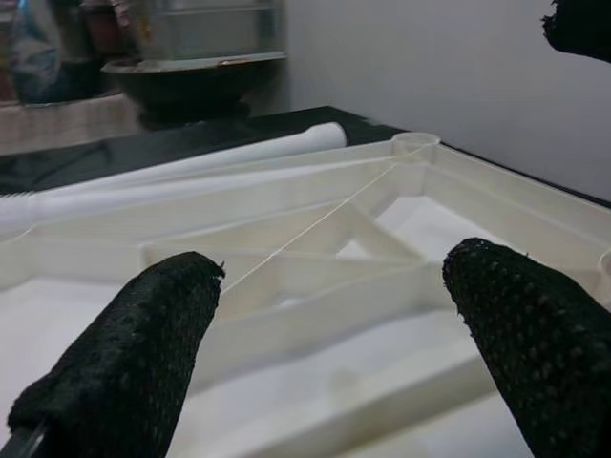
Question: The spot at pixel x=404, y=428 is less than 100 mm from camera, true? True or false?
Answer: False

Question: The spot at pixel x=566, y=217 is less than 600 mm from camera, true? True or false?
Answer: True

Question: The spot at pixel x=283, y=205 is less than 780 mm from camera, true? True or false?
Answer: True

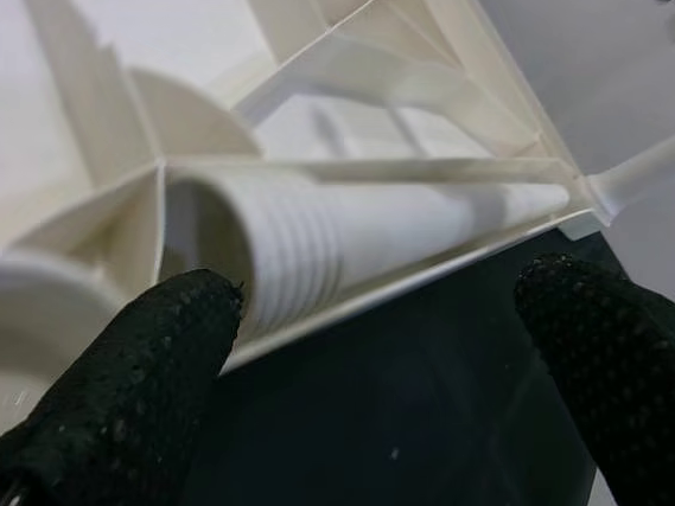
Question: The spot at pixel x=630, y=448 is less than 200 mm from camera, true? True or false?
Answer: True

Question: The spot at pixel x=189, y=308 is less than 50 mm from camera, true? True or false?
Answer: False

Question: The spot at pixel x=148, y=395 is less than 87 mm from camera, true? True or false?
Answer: True

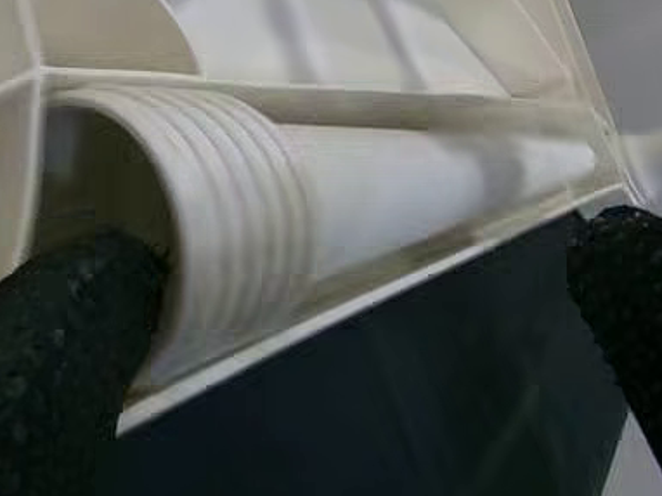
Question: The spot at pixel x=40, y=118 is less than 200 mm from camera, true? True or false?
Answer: True

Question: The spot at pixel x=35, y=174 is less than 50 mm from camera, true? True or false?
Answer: False

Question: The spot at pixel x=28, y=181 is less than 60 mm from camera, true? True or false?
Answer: False

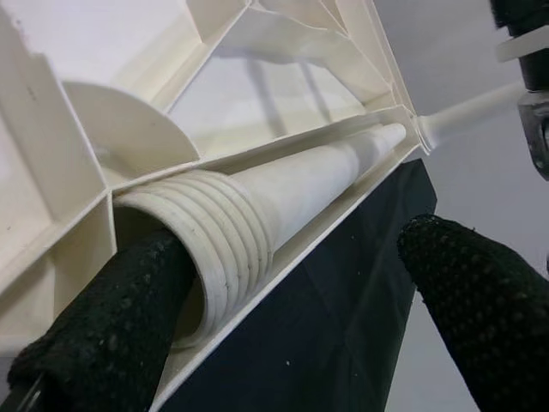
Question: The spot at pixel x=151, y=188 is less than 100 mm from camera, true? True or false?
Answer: True

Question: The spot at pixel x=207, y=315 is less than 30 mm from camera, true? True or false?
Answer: False

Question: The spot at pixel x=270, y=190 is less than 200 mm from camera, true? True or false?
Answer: True

